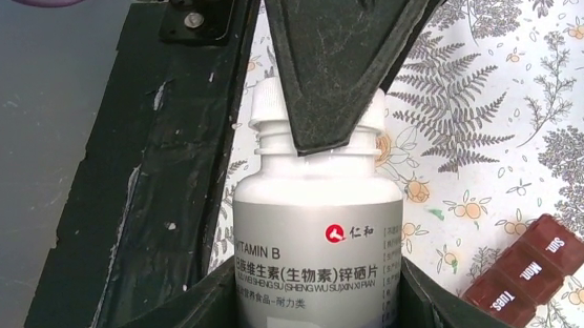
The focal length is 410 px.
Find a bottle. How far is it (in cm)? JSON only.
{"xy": [317, 218], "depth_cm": 10.1}
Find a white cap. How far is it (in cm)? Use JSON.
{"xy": [268, 107], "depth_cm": 10.6}
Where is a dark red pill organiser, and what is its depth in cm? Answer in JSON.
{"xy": [527, 275], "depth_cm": 26.8}
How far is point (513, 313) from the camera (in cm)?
25.9
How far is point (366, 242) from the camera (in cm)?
10.5
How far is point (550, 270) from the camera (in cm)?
26.8
